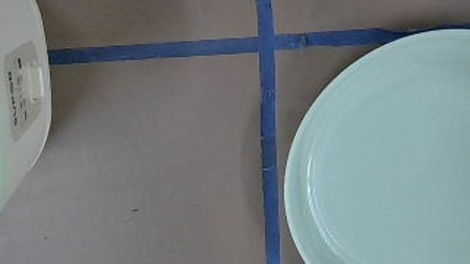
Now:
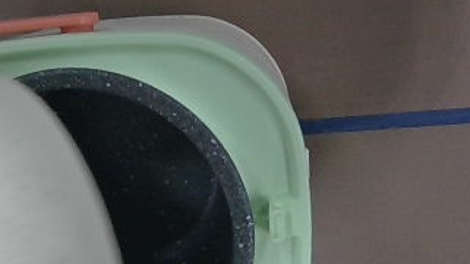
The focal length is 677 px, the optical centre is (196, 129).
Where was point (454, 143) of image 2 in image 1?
[215, 73]
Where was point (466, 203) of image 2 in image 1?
[229, 132]
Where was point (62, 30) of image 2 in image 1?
out of view
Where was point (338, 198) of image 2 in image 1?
[109, 128]
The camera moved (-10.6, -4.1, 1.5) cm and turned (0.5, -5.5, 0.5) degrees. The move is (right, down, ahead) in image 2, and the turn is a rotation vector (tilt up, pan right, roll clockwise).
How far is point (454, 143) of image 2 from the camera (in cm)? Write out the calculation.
Match in image 1: (215, 73)
Lens distortion: small
Corrected for the turn = (215, 73) rotated by (-0.5, 5.5, -0.5) degrees = (280, 78)
Disparity in x = 280 - 454 = -174 px
Pixels from centre = 280 - 196 = 84 px
Depth = (focal length * move right - pixels from centre * move ahead) / disparity = (677 * (-10.6) - 84 * 1.5) / (-174) = (-7176.2 - 126) / (-174) = -7302.2 / (-174) = 42.0 cm
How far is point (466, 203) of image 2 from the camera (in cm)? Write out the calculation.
Match in image 1: (229, 132)
Lens distortion: small
Corrected for the turn = (229, 132) rotated by (-0.5, 5.5, -0.5) degrees = (295, 137)
Disparity in x = 295 - 466 = -171 px
Pixels from centre = 295 - 196 = 99 px
Depth = (focal length * move right - pixels from centre * move ahead) / disparity = (677 * (-10.6) - 99 * 1.5) / (-171) = (-7176.2 - 148.5) / (-171) = -7324.7 / (-171) = 42.8 cm
